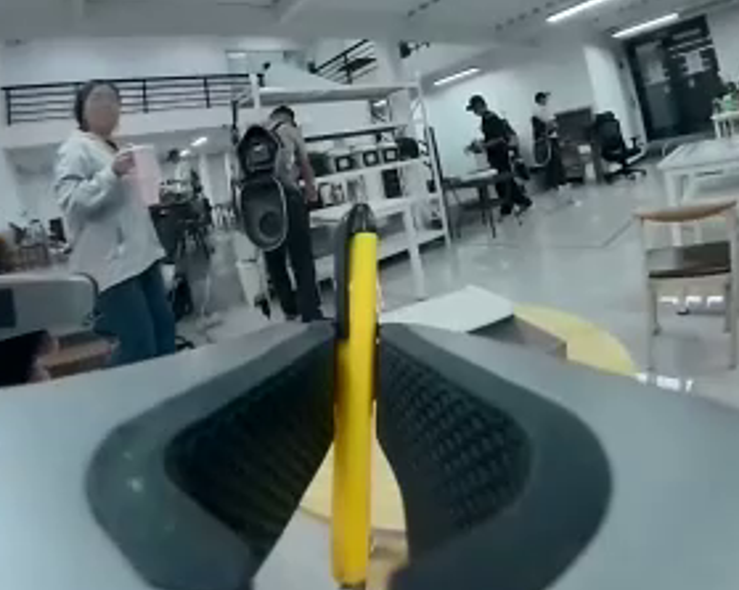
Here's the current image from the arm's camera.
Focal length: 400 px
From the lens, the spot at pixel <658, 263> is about 1.59 m away.
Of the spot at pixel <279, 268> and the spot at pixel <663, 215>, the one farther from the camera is the spot at pixel <279, 268>.
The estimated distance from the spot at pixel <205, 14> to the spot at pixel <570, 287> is 4.05 m.
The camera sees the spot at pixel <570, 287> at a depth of 2.68 m.
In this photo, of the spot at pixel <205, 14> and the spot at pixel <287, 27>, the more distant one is the spot at pixel <287, 27>.
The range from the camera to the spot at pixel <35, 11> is 2.21 m.
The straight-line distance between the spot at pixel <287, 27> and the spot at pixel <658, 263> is 4.01 m.
